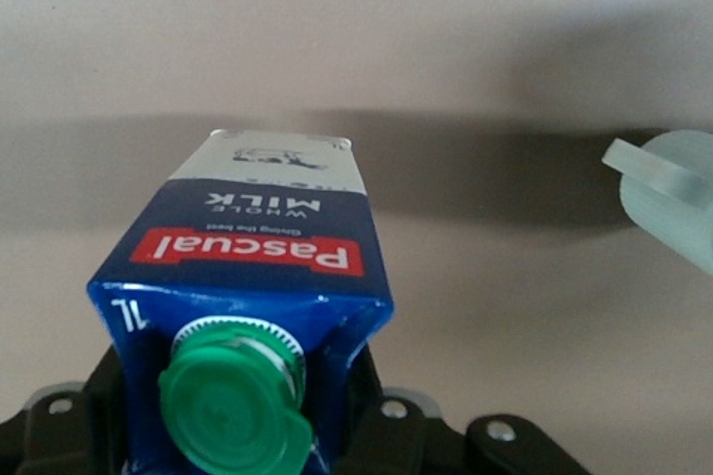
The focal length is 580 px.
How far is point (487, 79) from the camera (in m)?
0.41
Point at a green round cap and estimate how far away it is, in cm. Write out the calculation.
Position in the image: (232, 381)
Edge pixels: (160, 382), (303, 417)
Apparent size = sqrt((303 - 160)**2 + (417 - 382)**2) = 147 px
Actual size ~ 3.2 cm
Depth = focal length * actual size / apparent size = 580 * 3.2 / 147 = 12.6 cm
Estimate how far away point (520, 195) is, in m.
0.43
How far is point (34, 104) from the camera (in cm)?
43.2
